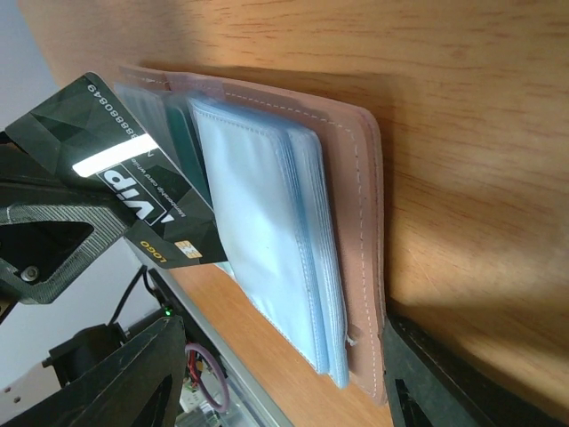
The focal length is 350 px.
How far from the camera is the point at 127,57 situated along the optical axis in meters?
0.178

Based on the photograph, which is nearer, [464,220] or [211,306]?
[464,220]

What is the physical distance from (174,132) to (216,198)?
3.0cm

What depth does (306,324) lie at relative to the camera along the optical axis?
4.57 inches

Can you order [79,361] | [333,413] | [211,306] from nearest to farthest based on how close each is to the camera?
[333,413] < [211,306] < [79,361]

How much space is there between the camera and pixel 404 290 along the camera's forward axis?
87 millimetres

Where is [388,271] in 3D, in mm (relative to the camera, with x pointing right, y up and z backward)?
(27, -15, -88)

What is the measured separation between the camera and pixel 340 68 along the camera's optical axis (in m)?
0.071

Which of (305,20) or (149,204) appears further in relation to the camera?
(149,204)

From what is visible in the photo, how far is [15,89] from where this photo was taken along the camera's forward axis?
50.8cm

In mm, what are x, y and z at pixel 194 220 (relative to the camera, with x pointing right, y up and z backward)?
(-35, -4, -140)

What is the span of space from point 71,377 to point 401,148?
0.444 m

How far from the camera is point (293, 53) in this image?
0.080 meters

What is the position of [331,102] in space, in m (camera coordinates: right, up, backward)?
(0.010, 0.023, -0.073)

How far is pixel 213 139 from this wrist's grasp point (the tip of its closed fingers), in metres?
0.062

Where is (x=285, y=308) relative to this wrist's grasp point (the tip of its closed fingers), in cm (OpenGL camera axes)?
(0.1, -0.1, -3.0)

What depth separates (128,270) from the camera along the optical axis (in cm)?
73.8

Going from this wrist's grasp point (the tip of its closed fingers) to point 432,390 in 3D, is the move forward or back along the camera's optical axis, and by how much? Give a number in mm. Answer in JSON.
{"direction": "back", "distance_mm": 25}

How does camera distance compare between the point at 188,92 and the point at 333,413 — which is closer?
the point at 188,92

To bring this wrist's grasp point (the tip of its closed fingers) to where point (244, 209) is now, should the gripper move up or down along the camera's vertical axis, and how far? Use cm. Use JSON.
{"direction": "up", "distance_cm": 3.4}

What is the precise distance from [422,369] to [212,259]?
103 millimetres

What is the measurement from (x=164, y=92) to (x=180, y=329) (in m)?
0.085

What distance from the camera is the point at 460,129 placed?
0.057m

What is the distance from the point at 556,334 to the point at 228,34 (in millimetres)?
101

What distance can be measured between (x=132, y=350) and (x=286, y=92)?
0.066 metres

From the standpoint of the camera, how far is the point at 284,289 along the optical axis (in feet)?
0.388

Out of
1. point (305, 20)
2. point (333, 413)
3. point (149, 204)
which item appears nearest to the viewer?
point (305, 20)
